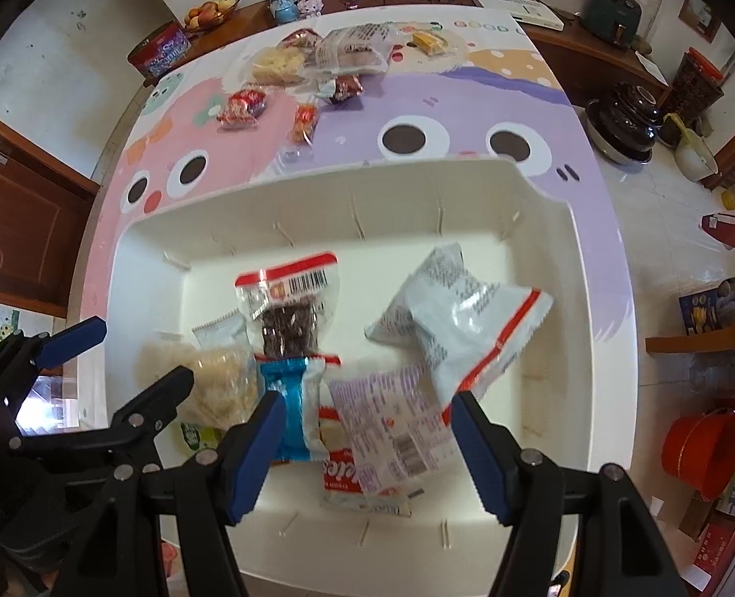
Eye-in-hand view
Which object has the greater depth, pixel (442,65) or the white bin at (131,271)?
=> Pixel (442,65) is farther.
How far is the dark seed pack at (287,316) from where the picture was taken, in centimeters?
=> I'd estimate 22.5 centimeters.
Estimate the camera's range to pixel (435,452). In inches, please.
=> 6.1 inches or so.
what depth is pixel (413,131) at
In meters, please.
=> I'd estimate 0.259 meters.
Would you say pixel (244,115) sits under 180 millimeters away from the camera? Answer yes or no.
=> no
